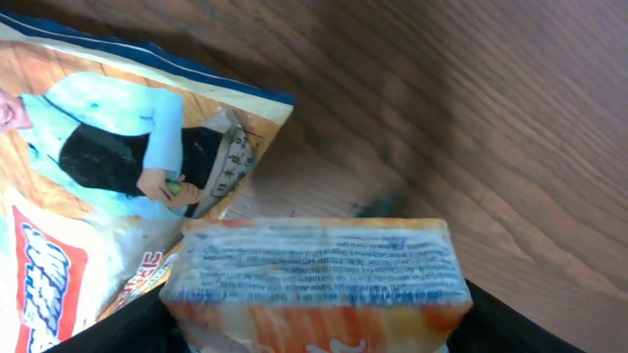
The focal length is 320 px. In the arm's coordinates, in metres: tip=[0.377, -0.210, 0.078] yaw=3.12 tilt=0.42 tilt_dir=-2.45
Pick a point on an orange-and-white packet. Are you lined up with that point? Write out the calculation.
Orange-and-white packet: at (314, 270)
Where the gripper would land: (313, 289)
Error right in the picture ≈ -0.005 m
Error up in the picture ≈ 0.015 m
Picture right, in the arm's axes = (cos(yaw), sin(yaw)) = (cos(3.12), sin(3.12)) = (-1.000, 0.022)
Picture up, in the arm's axes = (-sin(yaw), cos(yaw)) = (-0.022, -1.000)
Move = error right × picture right + error up × picture up = -0.005 × (-1.000, 0.022) + 0.015 × (-0.022, -1.000) = (0.005, -0.015) m
New position = tip + move = (0.377, -0.210) + (0.005, -0.015) = (0.382, -0.225) m
Length of the move = √(0.005² + (-0.015)²) = 0.016 m
Lined up (within 0.02 m)? 0.016 < 0.02, so yes
